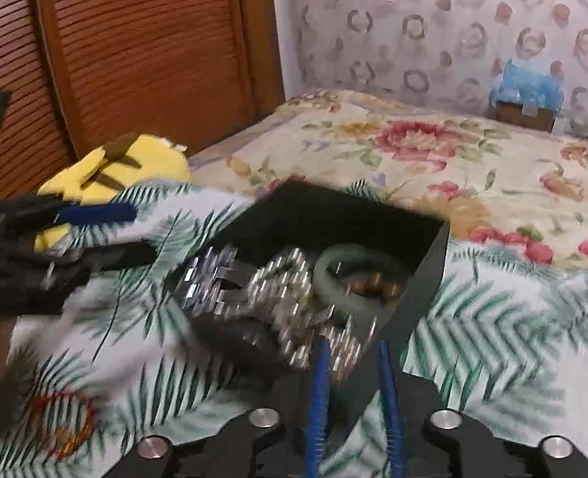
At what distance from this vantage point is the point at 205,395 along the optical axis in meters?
0.206

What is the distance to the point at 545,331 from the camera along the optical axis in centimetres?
18.8

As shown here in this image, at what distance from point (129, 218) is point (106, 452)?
16.2cm

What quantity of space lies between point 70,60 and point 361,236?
91.1 centimetres

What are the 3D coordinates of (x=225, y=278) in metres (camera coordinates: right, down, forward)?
(-0.040, 0.022, 0.210)

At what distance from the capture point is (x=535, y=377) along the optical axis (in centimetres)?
16.7

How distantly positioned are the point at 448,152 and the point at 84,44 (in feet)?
3.517

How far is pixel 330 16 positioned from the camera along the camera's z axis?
74.32 inches

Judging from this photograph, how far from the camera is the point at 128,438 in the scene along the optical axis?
0.618 feet

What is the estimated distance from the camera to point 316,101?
134.4 centimetres

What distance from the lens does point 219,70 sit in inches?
46.65

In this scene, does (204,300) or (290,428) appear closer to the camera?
(290,428)

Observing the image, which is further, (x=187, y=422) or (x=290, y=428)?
(x=187, y=422)

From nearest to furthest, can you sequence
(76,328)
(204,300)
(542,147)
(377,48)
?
(204,300) → (76,328) → (542,147) → (377,48)

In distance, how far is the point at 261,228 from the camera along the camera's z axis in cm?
26.5

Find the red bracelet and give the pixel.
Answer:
(61, 422)

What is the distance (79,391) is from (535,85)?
202.6 centimetres

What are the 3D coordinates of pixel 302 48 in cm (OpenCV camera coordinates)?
(1.4, -121.7, 211.4)
